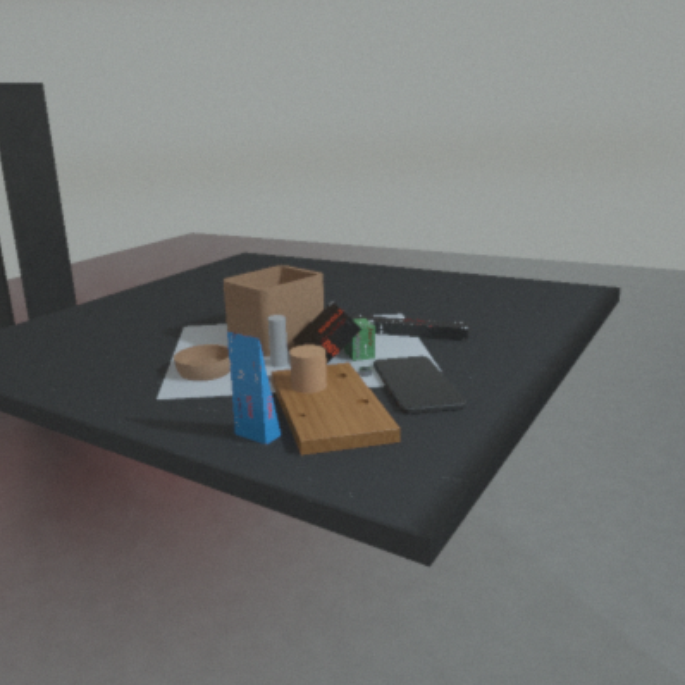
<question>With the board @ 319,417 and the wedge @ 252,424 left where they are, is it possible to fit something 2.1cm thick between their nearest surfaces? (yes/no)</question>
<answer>no</answer>
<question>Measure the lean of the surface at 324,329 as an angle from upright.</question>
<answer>50°</answer>
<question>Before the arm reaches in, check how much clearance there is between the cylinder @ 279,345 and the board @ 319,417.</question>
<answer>4.8cm</answer>
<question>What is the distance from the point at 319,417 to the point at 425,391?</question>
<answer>15.0cm</answer>
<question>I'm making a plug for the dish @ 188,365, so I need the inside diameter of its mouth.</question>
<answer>7.6cm</answer>
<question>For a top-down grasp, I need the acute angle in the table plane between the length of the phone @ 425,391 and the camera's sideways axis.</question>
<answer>80°</answer>
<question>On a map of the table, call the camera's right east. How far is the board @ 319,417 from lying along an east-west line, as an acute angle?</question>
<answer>75°</answer>
